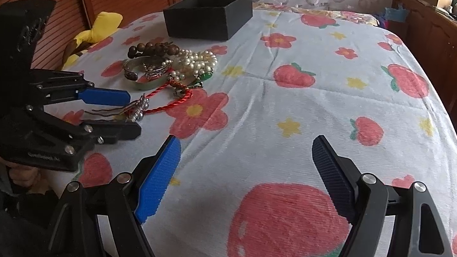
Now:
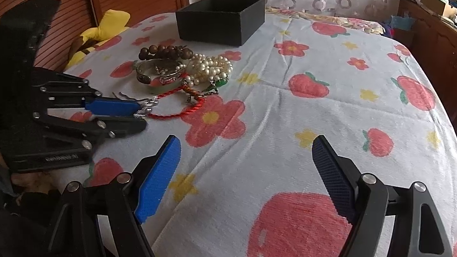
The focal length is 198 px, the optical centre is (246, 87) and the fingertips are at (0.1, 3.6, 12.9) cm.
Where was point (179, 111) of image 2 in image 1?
[163, 105]
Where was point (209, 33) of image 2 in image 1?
[195, 29]
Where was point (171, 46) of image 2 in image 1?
[158, 43]
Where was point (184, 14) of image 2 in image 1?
[171, 12]
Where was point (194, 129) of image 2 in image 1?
[177, 122]
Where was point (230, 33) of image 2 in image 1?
[217, 27]
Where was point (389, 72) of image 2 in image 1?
[378, 60]
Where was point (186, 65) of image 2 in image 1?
[171, 61]
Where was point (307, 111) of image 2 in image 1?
[291, 101]
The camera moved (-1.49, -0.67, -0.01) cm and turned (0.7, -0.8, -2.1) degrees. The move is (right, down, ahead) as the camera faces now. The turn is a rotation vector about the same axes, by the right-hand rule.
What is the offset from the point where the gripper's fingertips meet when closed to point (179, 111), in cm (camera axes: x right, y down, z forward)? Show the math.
Match in image 1: (163, 105)
Lens distortion: too large to triangulate
Depth ≈ 19.9 cm
Right of the camera ≈ -7.1 cm
Down from the camera ≈ 2.5 cm
From the fingertips = (right, down, depth) − fingertips = (-7.1, 2.5, 19.9) − (0.1, 3.6, 12.9) = (-7.2, -1.1, 7.0) cm
Is that point where the fingertips would close? no
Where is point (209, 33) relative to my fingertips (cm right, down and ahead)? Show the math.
Match in image 1: (195, 29)
Lens distortion: small
Without the rotation = (195, 29) rotated by (-0.7, 0.8, 2.1) degrees = (200, 30)
Parallax in x = 200 − 209 = -9 px, too small to triangulate
Depth ≈ 31.4 cm
Right of the camera ≈ -6.2 cm
Down from the camera ≈ -8.9 cm
From the fingertips = (right, down, depth) − fingertips = (-6.2, -8.9, 31.4) − (0.1, 3.6, 12.9) = (-6.3, -12.5, 18.5) cm
Is that point where the fingertips would close? no
